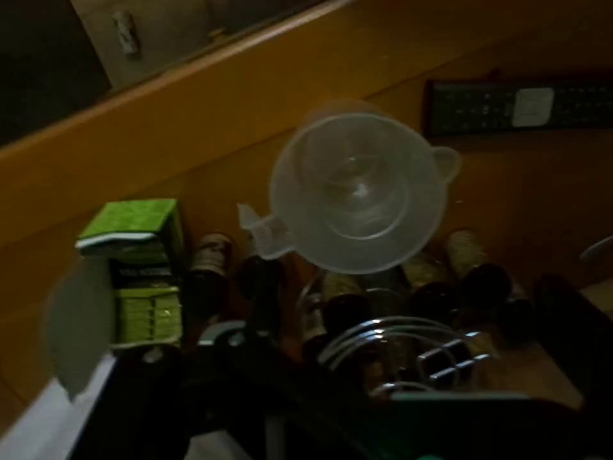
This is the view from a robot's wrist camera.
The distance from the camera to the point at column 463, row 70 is 17.0 inches.
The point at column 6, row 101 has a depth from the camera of 51.5 inches.
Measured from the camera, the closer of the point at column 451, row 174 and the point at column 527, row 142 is the point at column 451, row 174.
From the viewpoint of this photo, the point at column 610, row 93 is 16.6 inches away.
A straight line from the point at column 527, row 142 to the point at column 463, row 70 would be 3.9 inches long.
